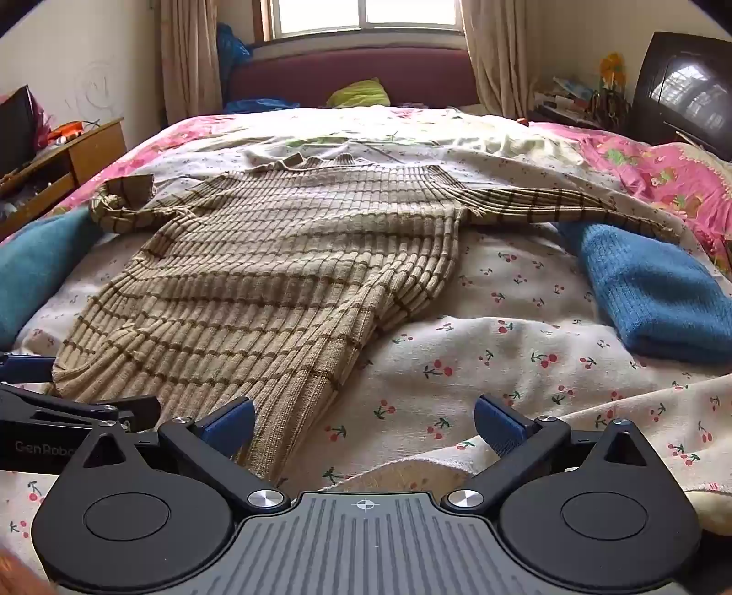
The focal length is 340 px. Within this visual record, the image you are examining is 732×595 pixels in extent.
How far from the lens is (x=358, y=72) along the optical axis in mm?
1849

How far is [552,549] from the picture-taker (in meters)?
0.04

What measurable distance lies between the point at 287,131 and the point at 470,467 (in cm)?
85.8

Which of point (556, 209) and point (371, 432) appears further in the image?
point (556, 209)

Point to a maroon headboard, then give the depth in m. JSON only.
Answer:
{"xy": [357, 73], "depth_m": 1.855}

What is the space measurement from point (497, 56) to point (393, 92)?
28.91 inches

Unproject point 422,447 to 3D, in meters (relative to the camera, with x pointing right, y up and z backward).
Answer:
(0.031, -0.073, -0.178)

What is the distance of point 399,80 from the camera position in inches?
72.88

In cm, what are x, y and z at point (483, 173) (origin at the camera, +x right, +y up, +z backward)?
(19.8, 24.2, -52.3)

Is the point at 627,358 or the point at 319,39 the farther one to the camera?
the point at 319,39

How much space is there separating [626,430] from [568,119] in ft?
5.98

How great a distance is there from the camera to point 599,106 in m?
1.11

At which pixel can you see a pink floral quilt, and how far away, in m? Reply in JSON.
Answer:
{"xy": [641, 169], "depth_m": 0.603}

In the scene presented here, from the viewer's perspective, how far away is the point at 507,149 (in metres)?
0.62

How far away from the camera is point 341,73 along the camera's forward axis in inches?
73.42

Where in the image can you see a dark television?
(686, 92)

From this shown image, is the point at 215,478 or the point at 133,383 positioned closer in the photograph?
the point at 215,478

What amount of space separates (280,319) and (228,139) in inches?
28.17

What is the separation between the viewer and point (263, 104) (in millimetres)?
1830

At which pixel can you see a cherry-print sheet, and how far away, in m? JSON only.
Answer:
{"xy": [503, 366], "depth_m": 0.214}

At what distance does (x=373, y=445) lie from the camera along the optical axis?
17.8 cm
